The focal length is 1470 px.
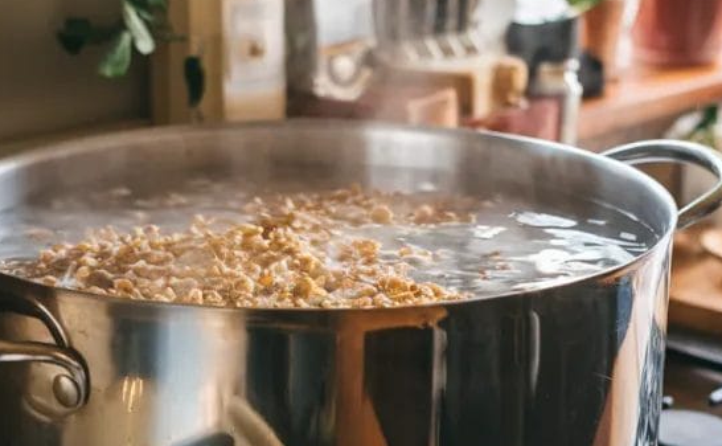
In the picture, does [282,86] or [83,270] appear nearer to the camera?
[83,270]

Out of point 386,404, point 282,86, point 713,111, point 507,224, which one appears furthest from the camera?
point 713,111

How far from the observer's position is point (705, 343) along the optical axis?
1.71m

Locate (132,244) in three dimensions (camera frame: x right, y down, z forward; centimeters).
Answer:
(-17, 2, 111)

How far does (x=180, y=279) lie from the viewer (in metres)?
1.04

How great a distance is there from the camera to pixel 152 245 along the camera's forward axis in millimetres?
1113

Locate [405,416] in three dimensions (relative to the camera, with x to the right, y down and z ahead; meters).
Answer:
(0.03, 0.11, 0.85)

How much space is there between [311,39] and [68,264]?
590 mm

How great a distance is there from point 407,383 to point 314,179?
540 mm

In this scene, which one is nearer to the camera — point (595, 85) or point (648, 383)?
point (648, 383)

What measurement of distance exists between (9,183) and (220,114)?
37 cm

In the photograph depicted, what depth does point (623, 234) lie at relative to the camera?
3.91ft

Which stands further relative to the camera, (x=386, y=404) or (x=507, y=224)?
(x=507, y=224)

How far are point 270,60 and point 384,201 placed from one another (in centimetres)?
29

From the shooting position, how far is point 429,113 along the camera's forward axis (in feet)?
5.14

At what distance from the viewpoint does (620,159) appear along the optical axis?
1.29m

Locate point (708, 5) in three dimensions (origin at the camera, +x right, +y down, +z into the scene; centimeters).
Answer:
(53, -33, 225)

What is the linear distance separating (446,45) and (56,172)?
2.20 ft

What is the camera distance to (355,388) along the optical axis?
84cm

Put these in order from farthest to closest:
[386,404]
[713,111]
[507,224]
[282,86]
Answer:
[713,111] > [282,86] > [507,224] > [386,404]

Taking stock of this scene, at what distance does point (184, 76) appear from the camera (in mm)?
1482

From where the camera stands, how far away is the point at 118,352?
845mm

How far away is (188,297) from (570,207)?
1.29 ft
